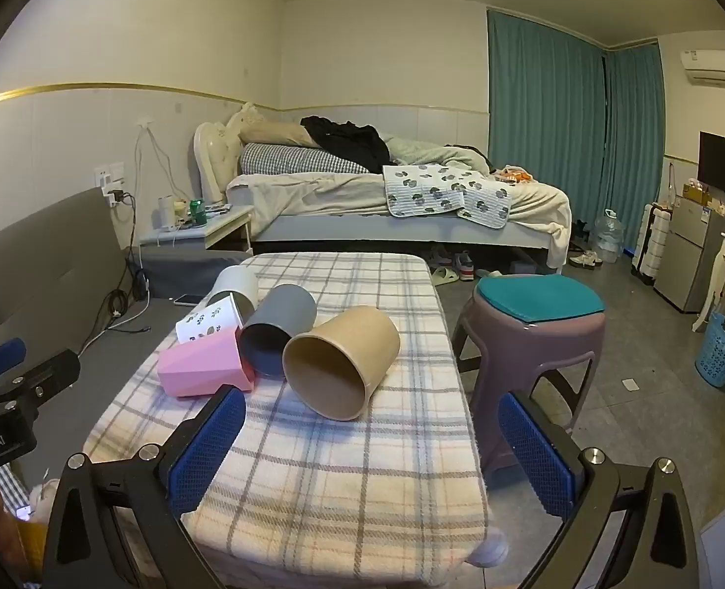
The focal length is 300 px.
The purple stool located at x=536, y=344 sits 0.47 metres from the camera.
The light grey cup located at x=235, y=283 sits 0.37 metres from the camera.
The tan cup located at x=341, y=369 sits 0.31 metres from the camera.
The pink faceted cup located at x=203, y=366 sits 0.25 metres from the camera.
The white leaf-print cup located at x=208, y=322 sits 0.31 metres from the camera.
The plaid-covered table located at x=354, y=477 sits 0.21 metres from the camera.
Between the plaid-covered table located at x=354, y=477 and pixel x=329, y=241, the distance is 1.49 metres.
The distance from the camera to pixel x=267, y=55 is 2.01 metres.
